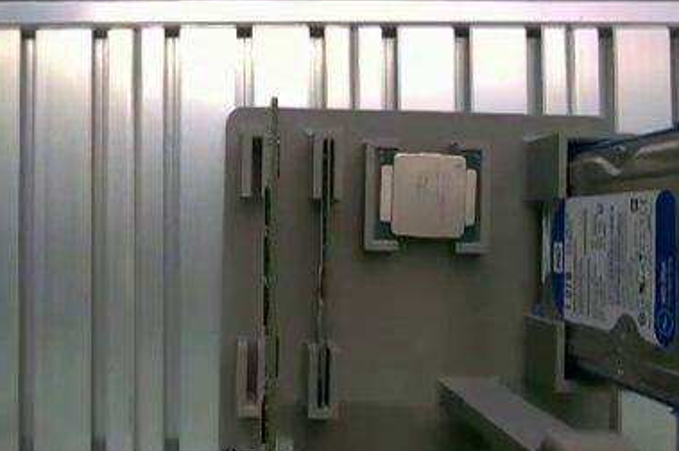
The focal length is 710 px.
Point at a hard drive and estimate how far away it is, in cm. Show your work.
Position in the image: (669, 278)
Edges: (670, 404), (673, 128)
Size in the image = √((673 - 670)² + (404 - 128)²) = 276 px
Real size ≈ 10.3 cm
Depth = focal length × real size / size in the image = 710 × 10.3 / 276 = 26.5 cm
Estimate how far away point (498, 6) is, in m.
0.39
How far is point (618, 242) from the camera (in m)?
0.30
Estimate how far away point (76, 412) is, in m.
0.38
